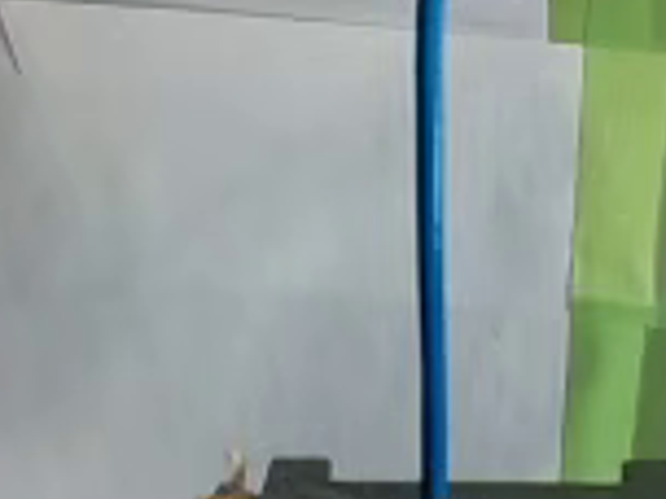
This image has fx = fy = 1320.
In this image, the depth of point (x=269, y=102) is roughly forty-three centimetres.
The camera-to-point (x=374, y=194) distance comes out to forty-three centimetres.
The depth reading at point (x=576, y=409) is forty-three centimetres.
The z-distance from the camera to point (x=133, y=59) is forty-four centimetres.
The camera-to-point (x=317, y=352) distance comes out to forty-seven centimetres.
